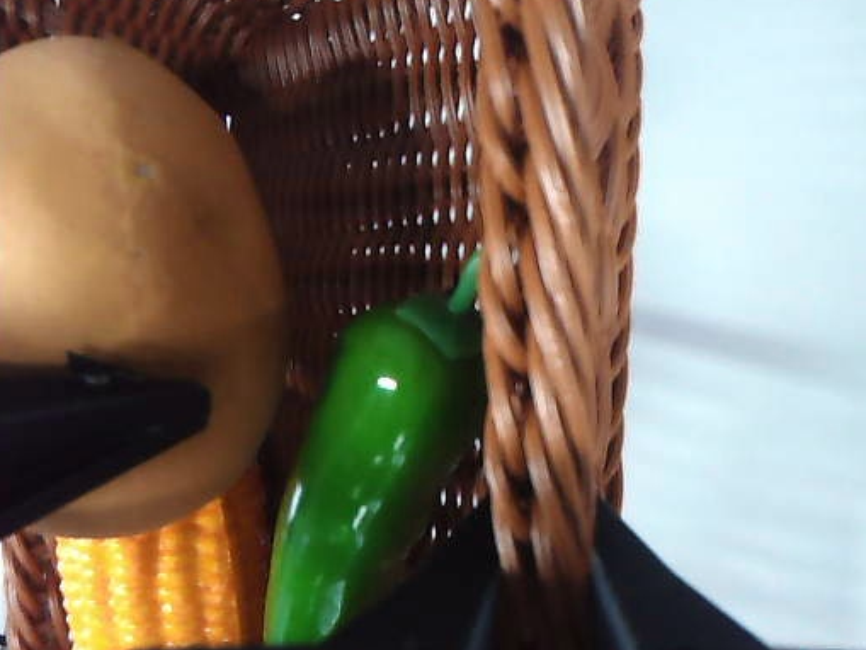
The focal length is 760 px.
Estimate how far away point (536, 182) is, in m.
0.095
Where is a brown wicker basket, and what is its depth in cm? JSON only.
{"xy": [427, 101], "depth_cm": 18.4}
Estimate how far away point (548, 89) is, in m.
0.093
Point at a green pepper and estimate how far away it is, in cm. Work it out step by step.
Location: (397, 419)
Edges: (312, 425), (445, 475)
Span in pixels = sqrt((445 - 312)^2 + (475 - 425)^2) = 142 px
Real span ≈ 2.7 cm
Distance from the camera = focal length * real span / span in pixels = 760 * 2.7 / 142 = 14.5 cm
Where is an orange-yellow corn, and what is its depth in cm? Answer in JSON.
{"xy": [181, 584], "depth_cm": 17.6}
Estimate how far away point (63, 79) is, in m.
0.134
